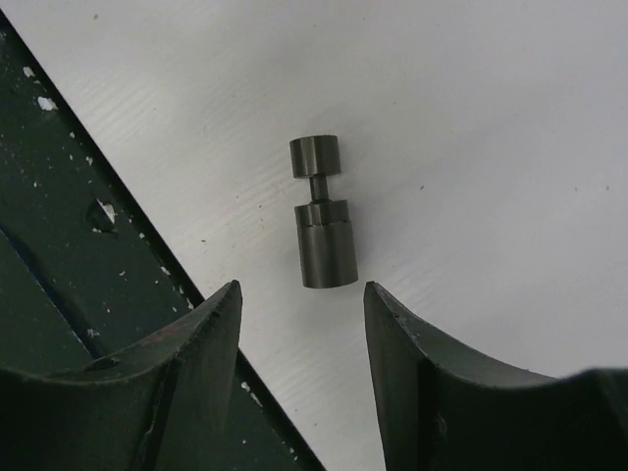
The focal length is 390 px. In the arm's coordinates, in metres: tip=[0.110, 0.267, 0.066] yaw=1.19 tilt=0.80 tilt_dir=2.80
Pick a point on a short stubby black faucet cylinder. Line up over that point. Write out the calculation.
Short stubby black faucet cylinder: pixel (324, 223)
Spot straight below the gripper: (308, 276)
Error right in the picture ≈ 0.008 m
Error up in the picture ≈ 0.026 m
Picture right, in the arm's axes = (cos(yaw), sin(yaw)) = (cos(1.19), sin(1.19)) = (0.372, 0.928)
Picture up, in the arm's axes = (-sin(yaw), cos(yaw)) = (-0.928, 0.372)
Move = error right × picture right + error up × picture up = 0.008 × (0.372, 0.928) + 0.026 × (-0.928, 0.372) = (-0.021, 0.017) m
New position = tip + move = (0.110, 0.267) + (-0.021, 0.017) = (0.089, 0.284) m
Length of the move = √((-0.021)² + 0.017²) = 0.027 m
Lined up already (within 0.02 m)? 0.027 ≥ 0.02, so no
